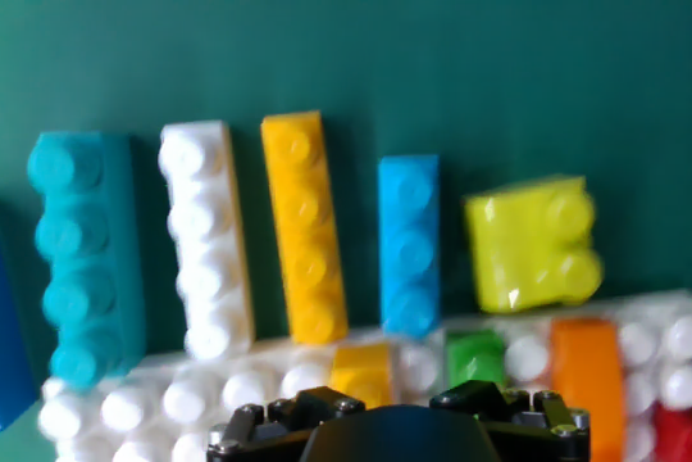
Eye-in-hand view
Query: what length is the blue brick @ (81, 175)
Reply in plain English.
Result: At its longest, the blue brick @ (81, 175) measures roughly 12.2cm.
Query: How far is the orange block @ (587, 379) from me, looking through this camera? Reply in plain English.
Result: The camera is separated from the orange block @ (587, 379) by 32.4cm.
Query: Measure the yellow brick @ (291, 130) for me, longest side. Reply in plain English.
Result: In the real world, the longest dimension of the yellow brick @ (291, 130) is about 12.6cm.
Query: If I'm looking through this camera, how far away is the blue brick @ (81, 175)? Reply in plain English.
Result: The distance from the camera to the blue brick @ (81, 175) is 28.2cm.
Query: Not the length, the width: how wide is the blue brick @ (81, 175)? Reply in plain English.
Result: Edge to edge, the blue brick @ (81, 175) spans 4.6cm.
Query: Grasp planning: width of the yellow brick @ (291, 130)? Reply in plain English.
Result: To fit around the yellow brick @ (291, 130), the fingers should spread 3.3cm.
